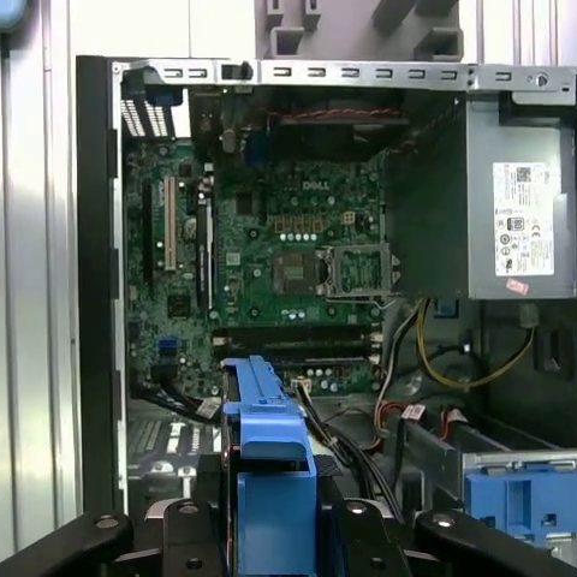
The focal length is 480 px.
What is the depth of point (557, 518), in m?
0.32
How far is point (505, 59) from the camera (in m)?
0.49
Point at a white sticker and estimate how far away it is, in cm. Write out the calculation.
Pixel: (528, 186)
Endpoints: (526, 164), (526, 275)
Size in the image = 275 - 164 = 111 px
Real size: about 7.7 cm
Distance = focal length * real size / size in the image = 480 * 7.7 / 111 = 33.3 cm
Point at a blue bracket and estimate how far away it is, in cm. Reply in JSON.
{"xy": [539, 501], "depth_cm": 31.5}
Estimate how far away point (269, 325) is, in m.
0.46
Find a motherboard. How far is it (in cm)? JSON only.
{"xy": [263, 261], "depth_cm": 45.7}
